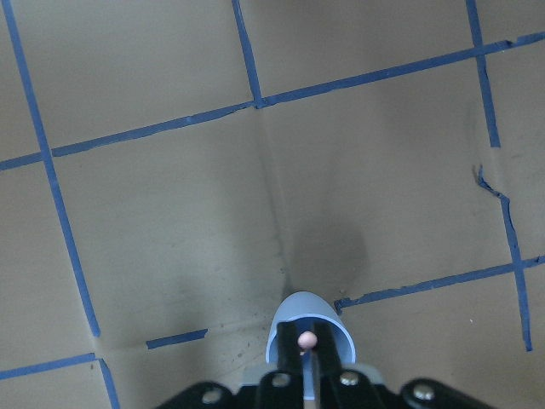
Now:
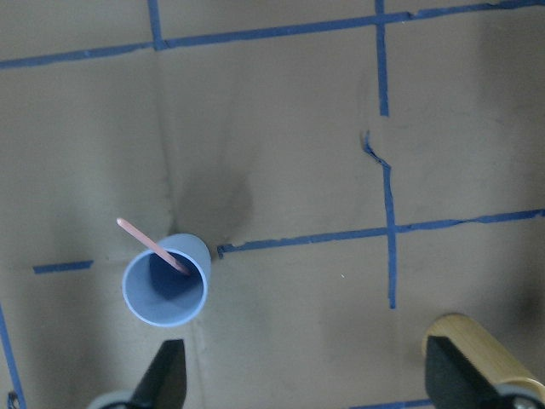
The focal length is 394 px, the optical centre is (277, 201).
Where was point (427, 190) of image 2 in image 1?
out of view
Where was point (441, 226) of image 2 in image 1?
out of view
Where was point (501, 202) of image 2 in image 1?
out of view
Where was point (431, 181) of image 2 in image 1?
out of view
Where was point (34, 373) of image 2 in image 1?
out of view
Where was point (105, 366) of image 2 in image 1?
out of view
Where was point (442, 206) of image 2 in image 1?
out of view
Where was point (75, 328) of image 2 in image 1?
out of view
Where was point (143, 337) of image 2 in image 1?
out of view
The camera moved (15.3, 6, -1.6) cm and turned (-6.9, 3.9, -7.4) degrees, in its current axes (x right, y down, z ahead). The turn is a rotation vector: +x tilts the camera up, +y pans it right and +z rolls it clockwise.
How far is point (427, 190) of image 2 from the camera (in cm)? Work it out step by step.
Match in image 1: out of view, so can't triangulate
Depth by eye ≈ 47.8 cm
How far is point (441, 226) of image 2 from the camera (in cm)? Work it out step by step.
Match in image 1: out of view, so can't triangulate
Depth by eye ≈ 48.7 cm
